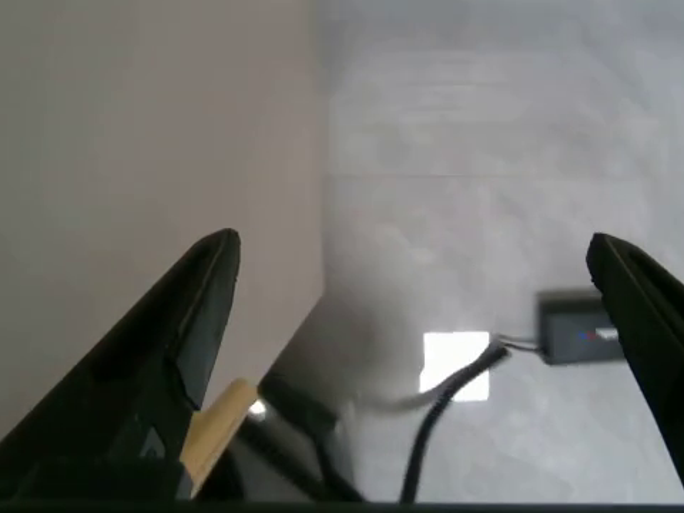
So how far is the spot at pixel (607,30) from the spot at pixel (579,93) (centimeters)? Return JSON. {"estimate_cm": 4.9}
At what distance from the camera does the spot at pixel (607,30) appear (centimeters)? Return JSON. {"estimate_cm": 32.6}
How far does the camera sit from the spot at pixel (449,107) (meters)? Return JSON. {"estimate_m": 0.347}
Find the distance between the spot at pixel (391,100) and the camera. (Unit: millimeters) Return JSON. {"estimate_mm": 352}
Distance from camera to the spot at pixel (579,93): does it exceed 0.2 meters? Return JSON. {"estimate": true}
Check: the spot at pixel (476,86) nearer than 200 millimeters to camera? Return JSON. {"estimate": false}
